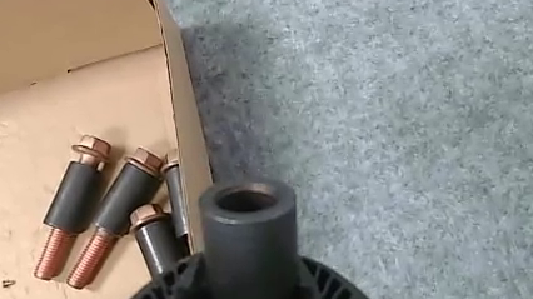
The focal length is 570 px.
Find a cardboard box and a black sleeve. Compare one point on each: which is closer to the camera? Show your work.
Cardboard box: at (49, 16), depth ≈ 28.9 cm
Black sleeve: at (250, 267), depth ≈ 11.6 cm
Compare the depths: 11.6 < 28.9
Closer: black sleeve
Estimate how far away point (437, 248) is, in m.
0.254
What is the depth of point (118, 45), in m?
0.315
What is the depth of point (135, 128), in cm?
30.7
